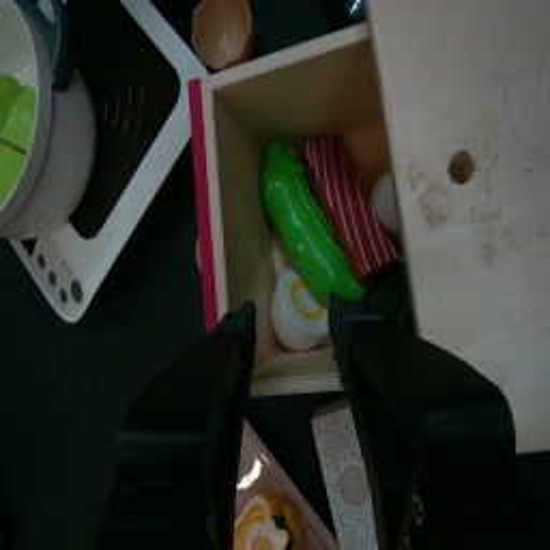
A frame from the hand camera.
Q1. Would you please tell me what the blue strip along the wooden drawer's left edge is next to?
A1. Actually, that strip is red; it's beside the dark surface.

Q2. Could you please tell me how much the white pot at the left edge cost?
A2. I'm sorry, but the photo doesn't show what the pot cost.

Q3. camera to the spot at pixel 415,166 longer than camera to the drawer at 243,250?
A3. no

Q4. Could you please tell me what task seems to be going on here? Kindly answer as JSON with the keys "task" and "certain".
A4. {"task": "possibly picking a toy food item from the open drawer or placing one in it", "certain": false}

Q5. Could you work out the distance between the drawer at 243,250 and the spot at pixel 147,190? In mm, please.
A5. 110 millimeters

